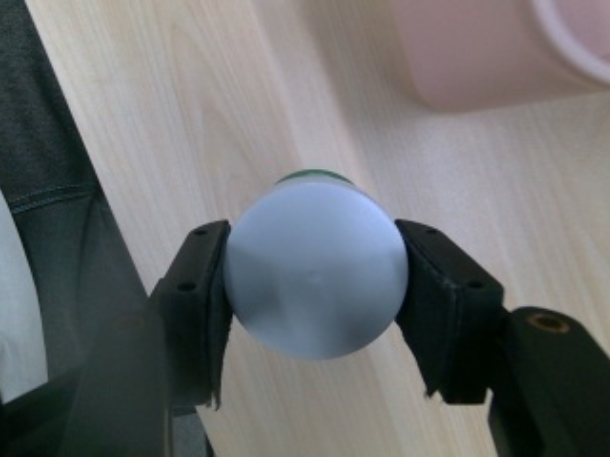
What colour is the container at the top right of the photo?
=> It is pale pink.
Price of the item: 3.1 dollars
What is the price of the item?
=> 3.1 dollars
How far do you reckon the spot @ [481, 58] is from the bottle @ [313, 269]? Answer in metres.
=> 0.077 m
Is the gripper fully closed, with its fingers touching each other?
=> No, its fingers are apart, with a round-topped object between them.
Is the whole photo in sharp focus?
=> No, the photo is somewhat soft and blurry, including the object at the top right.
